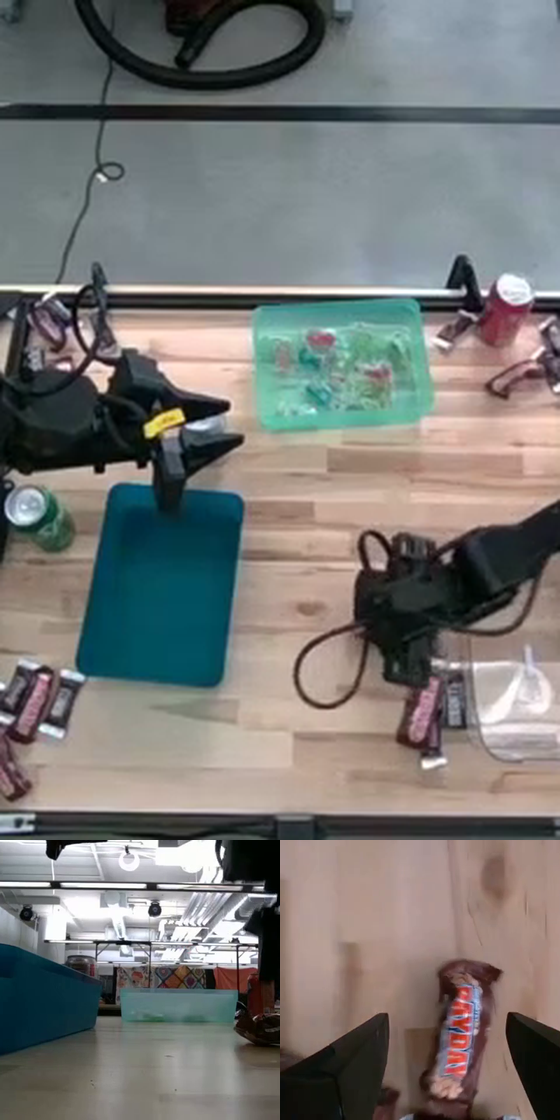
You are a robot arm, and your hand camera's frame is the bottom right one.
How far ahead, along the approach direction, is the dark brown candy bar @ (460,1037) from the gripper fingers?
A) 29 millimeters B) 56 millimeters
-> A) 29 millimeters
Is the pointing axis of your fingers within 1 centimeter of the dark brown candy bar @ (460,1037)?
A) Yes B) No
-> B) No
